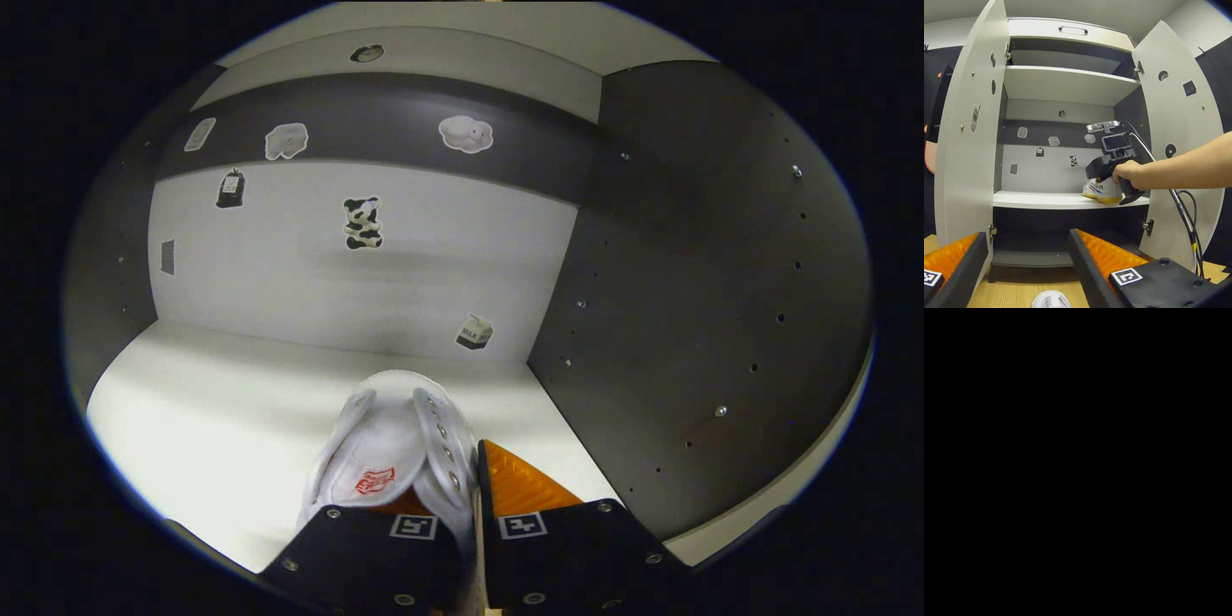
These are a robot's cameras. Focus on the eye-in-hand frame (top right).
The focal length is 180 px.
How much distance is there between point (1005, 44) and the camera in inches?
16.37

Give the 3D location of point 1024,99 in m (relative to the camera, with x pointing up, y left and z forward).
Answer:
(0.280, 0.230, 0.729)

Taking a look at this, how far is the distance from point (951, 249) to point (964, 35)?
61.36 inches

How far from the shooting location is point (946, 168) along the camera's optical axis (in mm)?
151

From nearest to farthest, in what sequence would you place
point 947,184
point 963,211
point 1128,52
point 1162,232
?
point 947,184 → point 963,211 → point 1162,232 → point 1128,52

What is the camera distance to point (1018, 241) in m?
0.511

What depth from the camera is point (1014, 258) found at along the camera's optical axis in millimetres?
386

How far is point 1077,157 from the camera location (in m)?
0.766

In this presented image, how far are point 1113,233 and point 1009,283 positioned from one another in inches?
17.74

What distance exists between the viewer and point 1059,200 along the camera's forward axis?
0.491 m

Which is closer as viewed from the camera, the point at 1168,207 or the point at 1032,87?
the point at 1168,207

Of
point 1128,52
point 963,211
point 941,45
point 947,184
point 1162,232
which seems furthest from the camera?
point 941,45

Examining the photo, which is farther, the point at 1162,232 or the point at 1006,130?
the point at 1006,130

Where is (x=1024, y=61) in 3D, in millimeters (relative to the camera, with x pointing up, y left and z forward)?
(483, 215, 675)

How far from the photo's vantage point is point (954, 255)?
0.258 ft

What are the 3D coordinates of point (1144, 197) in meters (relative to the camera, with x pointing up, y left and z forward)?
(-0.162, -0.236, 0.559)

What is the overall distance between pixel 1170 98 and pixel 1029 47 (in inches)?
22.07

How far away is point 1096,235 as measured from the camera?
2.104 feet

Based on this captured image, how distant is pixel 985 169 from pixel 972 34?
299mm

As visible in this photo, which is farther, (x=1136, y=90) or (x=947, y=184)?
(x=1136, y=90)

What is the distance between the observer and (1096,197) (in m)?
0.499

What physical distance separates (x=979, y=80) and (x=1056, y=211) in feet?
1.996

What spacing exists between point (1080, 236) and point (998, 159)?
51.8cm
